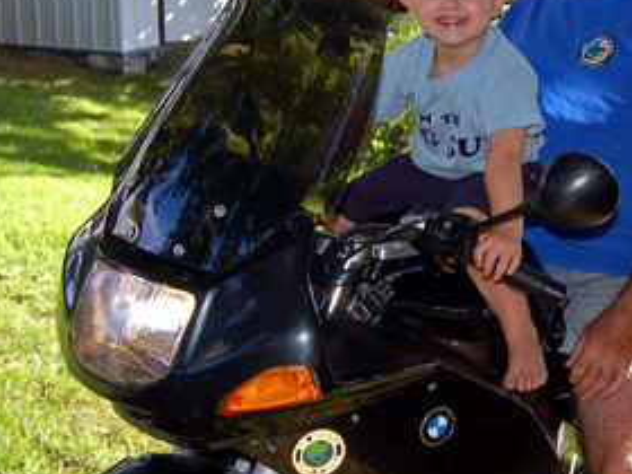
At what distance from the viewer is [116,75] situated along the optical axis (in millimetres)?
15131

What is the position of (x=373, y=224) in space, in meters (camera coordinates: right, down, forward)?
(0.11, -0.02, 2.44)

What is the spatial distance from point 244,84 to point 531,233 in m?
0.97

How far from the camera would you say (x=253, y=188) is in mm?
2355

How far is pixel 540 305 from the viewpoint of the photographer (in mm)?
2833

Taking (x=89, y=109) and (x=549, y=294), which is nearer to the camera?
(x=549, y=294)

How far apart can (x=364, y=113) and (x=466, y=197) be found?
304 mm

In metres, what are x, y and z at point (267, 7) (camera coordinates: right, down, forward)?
(-0.09, -0.45, 2.51)

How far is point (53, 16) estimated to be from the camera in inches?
618

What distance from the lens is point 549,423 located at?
9.21ft

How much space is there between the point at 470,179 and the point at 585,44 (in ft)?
1.88

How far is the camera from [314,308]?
7.56 ft

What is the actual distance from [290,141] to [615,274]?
993mm

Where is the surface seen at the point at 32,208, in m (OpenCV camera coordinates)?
(-1.67, -0.16, 7.85)

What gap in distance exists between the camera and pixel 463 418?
256 centimetres

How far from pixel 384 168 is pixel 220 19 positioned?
19.6 inches

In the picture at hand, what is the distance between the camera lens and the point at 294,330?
2266 millimetres

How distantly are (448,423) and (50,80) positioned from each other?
12.3m

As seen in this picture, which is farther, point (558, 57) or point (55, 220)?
point (55, 220)

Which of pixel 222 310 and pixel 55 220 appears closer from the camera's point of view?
pixel 222 310

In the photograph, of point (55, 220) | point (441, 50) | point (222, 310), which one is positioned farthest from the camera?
point (55, 220)

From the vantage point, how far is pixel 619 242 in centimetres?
297

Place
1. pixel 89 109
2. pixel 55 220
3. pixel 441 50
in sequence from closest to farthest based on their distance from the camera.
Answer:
pixel 441 50 → pixel 55 220 → pixel 89 109
